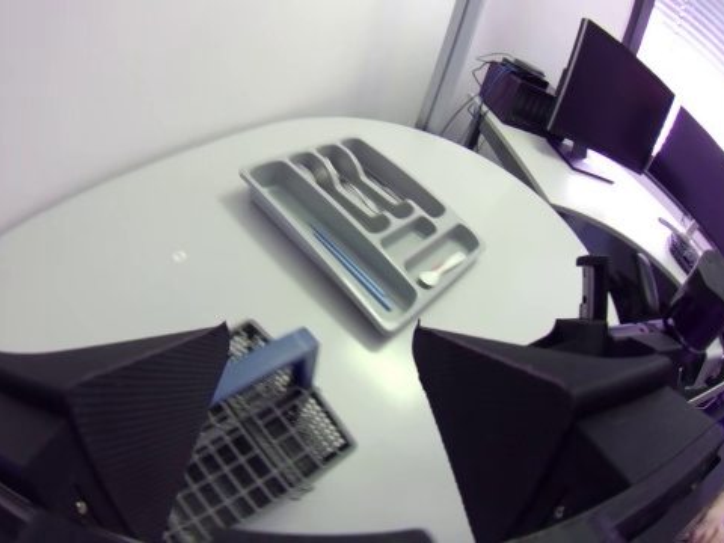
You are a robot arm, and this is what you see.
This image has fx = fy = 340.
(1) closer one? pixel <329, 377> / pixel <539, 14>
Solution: pixel <329, 377>
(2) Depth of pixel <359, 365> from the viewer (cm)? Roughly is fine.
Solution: 42
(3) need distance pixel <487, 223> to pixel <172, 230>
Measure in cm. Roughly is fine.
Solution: 61
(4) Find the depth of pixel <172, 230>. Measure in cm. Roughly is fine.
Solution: 48
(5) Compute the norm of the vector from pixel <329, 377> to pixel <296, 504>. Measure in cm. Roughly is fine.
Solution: 16
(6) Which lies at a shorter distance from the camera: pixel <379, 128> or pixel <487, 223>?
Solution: pixel <487, 223>
